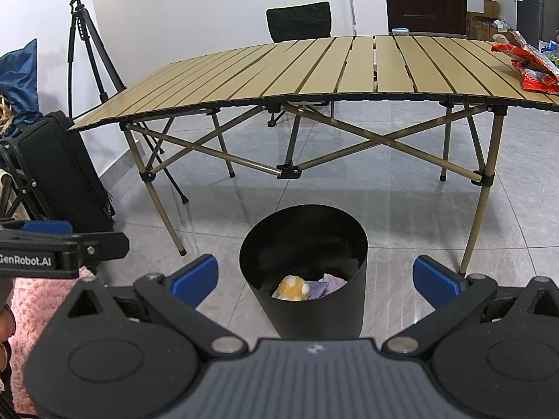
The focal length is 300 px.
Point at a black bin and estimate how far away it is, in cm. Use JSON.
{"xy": [307, 242], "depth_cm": 62.1}
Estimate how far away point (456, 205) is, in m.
0.890
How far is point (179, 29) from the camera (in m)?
1.966
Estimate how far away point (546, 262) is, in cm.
64.7
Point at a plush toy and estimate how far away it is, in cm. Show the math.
Pixel: (292, 289)
Endpoints: (278, 286), (310, 289)
Span in pixels = √((310 − 278)² + (289 − 286)²) = 32 px
Real span ≈ 6.1 cm
Distance from the camera = focal length × real span ÷ span in pixels = 300 × 6.1 ÷ 32 = 57.2 cm
